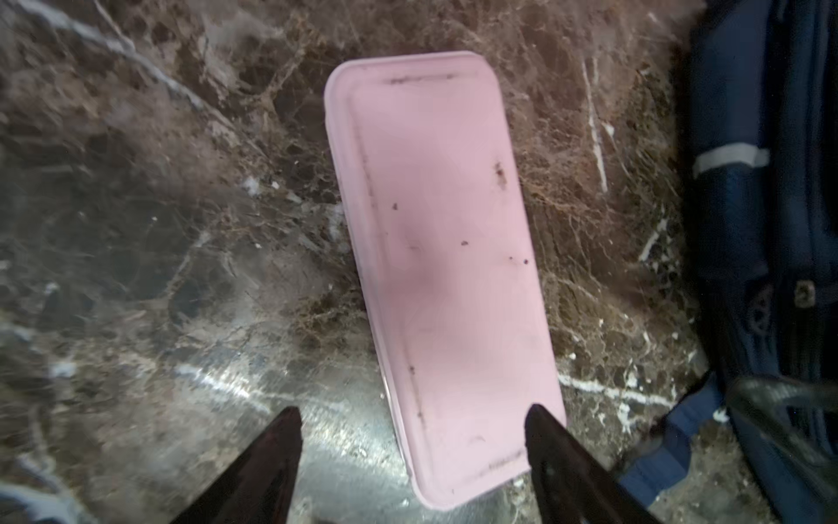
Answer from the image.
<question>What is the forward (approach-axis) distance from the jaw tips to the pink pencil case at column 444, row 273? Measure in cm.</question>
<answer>Approx. 5.8 cm</answer>
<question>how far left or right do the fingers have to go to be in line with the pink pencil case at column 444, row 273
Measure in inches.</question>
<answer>0.6 in right</answer>
